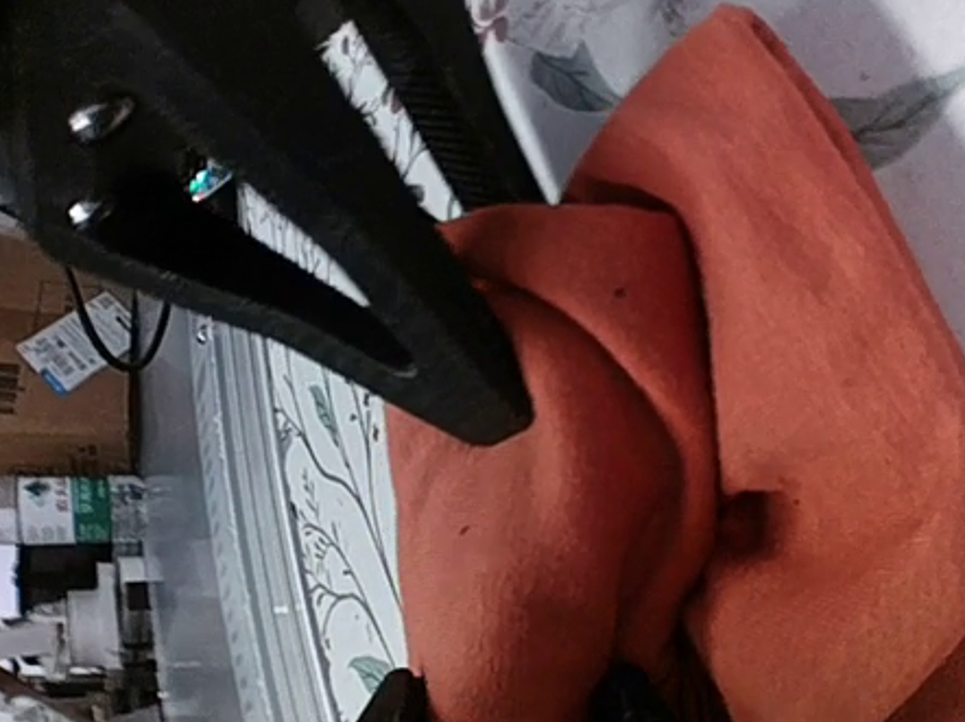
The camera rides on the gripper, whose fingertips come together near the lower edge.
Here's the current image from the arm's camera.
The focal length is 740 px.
Give the straight-line distance between the cloth seen at (758, 502) and the tool tip. Round it.
About 5 cm.

